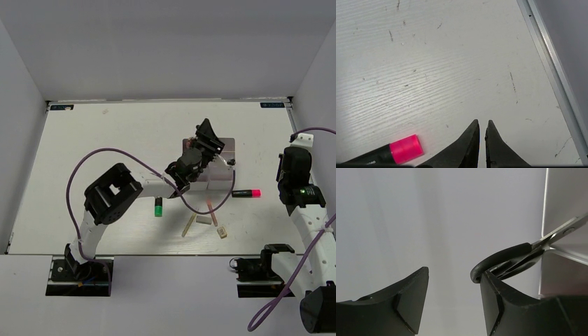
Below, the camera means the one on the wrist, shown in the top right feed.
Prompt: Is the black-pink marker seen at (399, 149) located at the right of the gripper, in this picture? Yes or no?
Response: no

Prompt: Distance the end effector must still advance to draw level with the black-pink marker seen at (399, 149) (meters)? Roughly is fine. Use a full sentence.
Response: The black-pink marker seen at (399, 149) lies ahead of the gripper tips, along the gripper axis, by 0.05 m.

